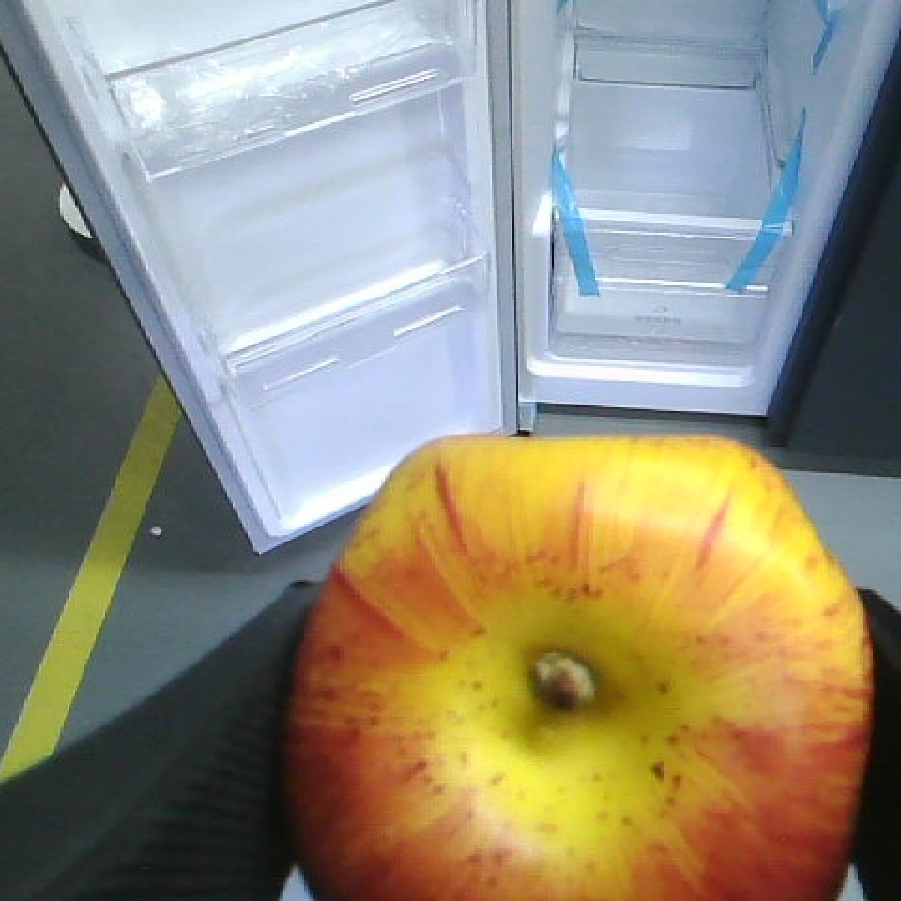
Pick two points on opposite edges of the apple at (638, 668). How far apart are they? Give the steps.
True span ≈ 6.0 cm
Opposite edges: (297, 668), (871, 668)
Span in the image = 871 - 297 = 574 px
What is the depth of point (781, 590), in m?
0.095
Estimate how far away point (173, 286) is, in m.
0.781
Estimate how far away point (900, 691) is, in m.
0.094
